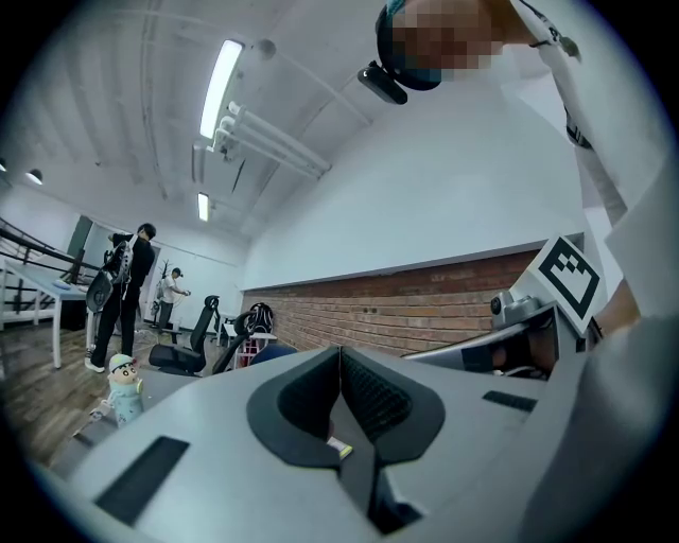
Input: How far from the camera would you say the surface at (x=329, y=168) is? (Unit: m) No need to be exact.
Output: 1.83 meters.
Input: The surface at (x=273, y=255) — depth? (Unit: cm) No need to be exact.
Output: 251 centimeters.
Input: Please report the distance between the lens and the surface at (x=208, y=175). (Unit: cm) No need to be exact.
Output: 187 centimeters.
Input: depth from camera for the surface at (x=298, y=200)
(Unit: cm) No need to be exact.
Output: 233 centimeters.
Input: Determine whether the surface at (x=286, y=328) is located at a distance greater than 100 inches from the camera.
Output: Nope.
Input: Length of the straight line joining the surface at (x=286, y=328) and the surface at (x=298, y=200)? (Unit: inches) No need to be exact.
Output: 72 inches.
